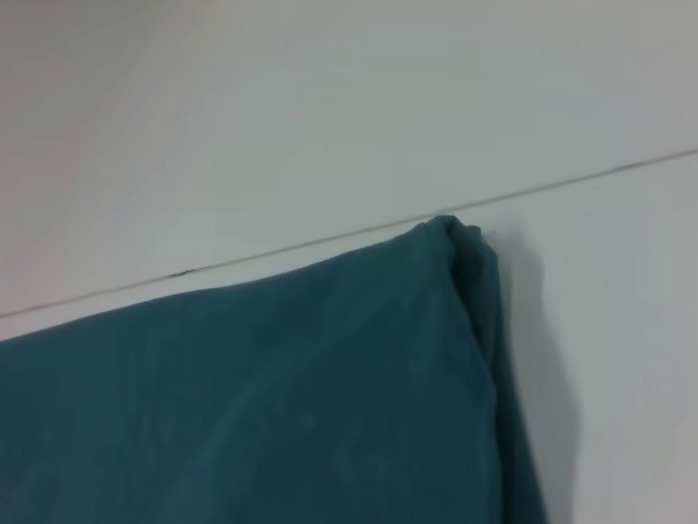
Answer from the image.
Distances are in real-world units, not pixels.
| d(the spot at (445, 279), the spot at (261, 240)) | 14cm |
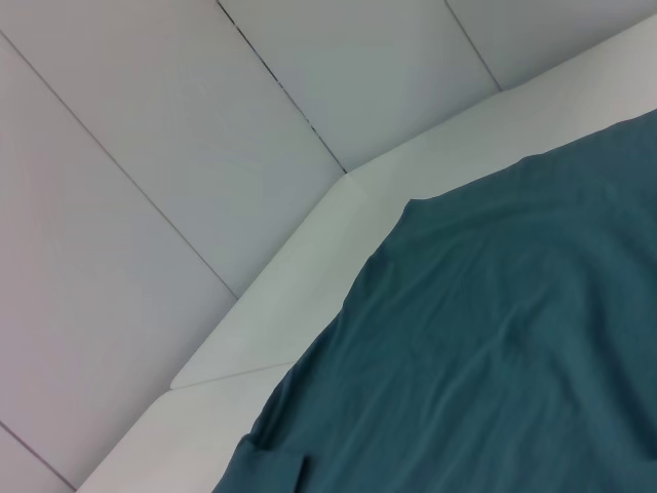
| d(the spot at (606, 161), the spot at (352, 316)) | 30cm |
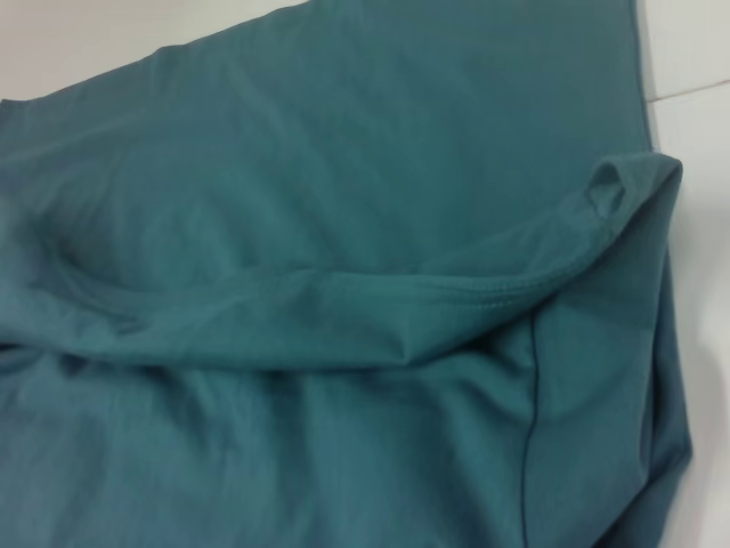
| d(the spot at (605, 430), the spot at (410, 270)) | 11cm |
